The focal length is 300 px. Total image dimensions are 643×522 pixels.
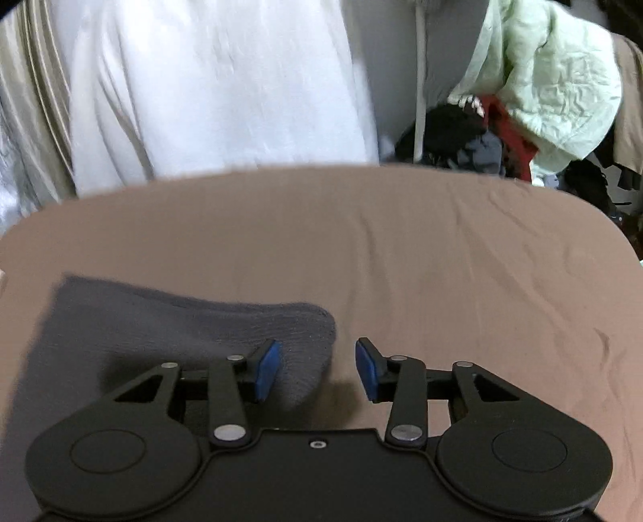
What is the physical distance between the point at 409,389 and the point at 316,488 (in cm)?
4.4

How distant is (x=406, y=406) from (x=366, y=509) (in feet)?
0.112

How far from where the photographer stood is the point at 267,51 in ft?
1.524

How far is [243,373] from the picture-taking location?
0.099 metres

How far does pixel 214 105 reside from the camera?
52.5 centimetres

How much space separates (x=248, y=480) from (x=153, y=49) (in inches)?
29.59

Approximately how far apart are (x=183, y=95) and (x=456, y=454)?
69.7 centimetres

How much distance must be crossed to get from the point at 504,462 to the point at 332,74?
0.637 meters

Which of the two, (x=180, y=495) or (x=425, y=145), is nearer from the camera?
(x=180, y=495)

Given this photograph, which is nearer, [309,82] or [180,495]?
[180,495]

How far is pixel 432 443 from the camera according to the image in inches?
2.19

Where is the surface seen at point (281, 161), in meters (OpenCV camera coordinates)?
(-0.072, -0.256, 0.603)

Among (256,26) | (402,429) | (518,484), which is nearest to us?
(518,484)

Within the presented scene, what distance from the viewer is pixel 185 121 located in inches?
21.30

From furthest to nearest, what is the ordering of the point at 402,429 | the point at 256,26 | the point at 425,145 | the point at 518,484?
the point at 425,145, the point at 256,26, the point at 402,429, the point at 518,484

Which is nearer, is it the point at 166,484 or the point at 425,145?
the point at 166,484

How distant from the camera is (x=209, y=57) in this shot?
0.464m

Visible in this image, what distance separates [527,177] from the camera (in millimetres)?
599

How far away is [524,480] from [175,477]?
0.211 ft

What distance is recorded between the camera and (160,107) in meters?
0.514

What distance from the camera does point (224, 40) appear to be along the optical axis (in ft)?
1.464

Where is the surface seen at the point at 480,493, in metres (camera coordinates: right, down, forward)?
(0.028, 0.037, 0.037)

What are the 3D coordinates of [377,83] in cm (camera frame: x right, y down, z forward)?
(15.0, -48.2, 61.1)
